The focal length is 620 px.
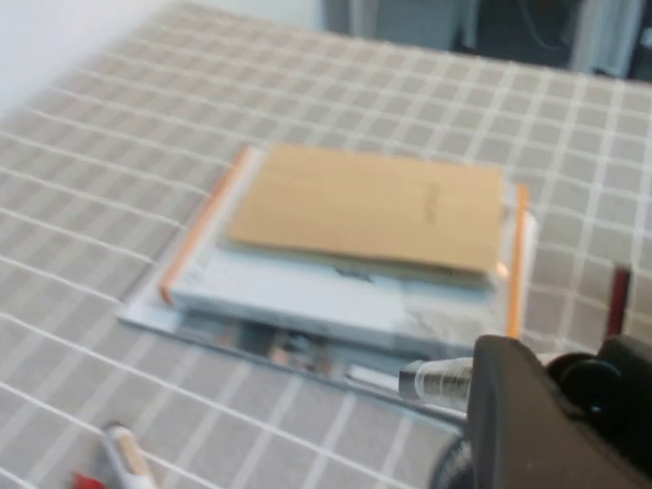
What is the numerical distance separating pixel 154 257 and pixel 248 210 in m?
0.09

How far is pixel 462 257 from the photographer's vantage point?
1.484 ft

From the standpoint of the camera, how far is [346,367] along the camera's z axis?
1.404ft

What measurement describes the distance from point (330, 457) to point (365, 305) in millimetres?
110

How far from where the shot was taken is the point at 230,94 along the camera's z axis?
2.367 feet

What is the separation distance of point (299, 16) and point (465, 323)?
3.303ft

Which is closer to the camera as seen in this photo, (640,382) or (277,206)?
(640,382)

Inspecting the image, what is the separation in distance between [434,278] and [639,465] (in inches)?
14.15

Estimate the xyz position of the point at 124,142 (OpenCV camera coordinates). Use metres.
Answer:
(-0.207, -0.117, 0.659)

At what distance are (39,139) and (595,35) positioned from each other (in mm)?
1287

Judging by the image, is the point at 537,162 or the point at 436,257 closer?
the point at 436,257

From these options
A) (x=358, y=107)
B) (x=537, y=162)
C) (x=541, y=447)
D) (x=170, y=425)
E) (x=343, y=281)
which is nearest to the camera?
(x=541, y=447)

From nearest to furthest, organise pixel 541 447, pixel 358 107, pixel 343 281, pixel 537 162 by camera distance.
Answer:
pixel 541 447 → pixel 343 281 → pixel 537 162 → pixel 358 107

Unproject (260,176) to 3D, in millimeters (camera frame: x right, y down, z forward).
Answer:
(-52, -67, 544)

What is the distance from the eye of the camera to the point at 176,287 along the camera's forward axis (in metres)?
0.47

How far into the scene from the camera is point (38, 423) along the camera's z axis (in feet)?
1.36

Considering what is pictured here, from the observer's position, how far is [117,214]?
0.57m

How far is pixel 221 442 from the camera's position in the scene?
1.296 feet

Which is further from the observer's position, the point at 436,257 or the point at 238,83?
the point at 238,83

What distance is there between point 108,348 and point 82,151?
0.28 meters

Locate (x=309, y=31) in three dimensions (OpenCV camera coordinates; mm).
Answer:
(-14, -300, 838)

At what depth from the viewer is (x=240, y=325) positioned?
45.9 cm

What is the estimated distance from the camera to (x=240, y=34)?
0.84 meters
